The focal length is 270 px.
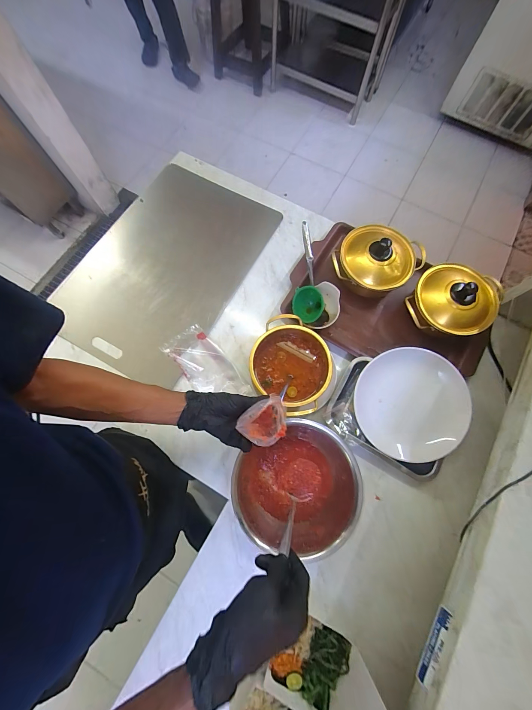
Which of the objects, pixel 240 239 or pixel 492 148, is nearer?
pixel 240 239

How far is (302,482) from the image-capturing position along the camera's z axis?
0.435m

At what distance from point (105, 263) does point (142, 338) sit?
0.241 metres

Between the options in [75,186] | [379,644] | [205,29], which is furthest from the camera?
[205,29]

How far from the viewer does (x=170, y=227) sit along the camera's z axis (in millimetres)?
742

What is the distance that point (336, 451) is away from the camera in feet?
1.833

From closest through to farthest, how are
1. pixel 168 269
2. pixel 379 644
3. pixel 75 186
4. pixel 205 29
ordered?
pixel 379 644
pixel 168 269
pixel 75 186
pixel 205 29

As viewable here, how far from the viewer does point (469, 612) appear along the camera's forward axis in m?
0.350

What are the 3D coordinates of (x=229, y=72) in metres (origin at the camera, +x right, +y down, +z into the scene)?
(-0.240, -1.851, 1.773)

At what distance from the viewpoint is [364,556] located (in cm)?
55.6

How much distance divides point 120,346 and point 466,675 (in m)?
0.808

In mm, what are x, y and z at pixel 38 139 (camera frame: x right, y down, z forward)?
(-1022, -967, 1213)

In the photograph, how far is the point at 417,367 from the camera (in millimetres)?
568

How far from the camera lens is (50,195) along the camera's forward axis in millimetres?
1478

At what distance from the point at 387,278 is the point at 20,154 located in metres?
1.811

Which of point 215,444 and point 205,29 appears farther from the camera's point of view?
point 205,29

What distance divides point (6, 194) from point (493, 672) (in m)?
2.275

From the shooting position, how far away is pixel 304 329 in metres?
0.596

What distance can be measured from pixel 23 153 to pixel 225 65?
1.328m

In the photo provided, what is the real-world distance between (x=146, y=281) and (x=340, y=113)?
1.907 metres

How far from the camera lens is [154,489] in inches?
19.68

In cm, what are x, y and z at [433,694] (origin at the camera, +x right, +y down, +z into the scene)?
(20.7, 41.9, 33.4)

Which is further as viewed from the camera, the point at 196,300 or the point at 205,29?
the point at 205,29
